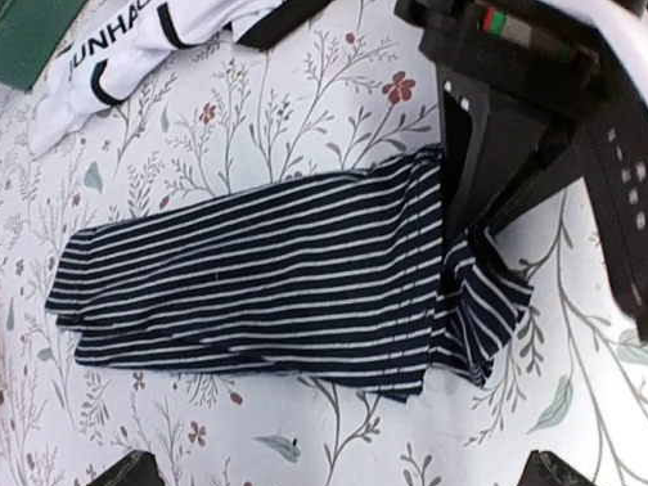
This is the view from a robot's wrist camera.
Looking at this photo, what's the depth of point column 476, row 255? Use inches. 6 inches.
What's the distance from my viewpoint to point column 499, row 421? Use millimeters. 164 millimeters.
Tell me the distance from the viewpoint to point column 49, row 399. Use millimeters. 283 millimeters.
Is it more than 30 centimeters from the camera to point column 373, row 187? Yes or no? No.
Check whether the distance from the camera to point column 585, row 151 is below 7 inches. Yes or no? Yes.
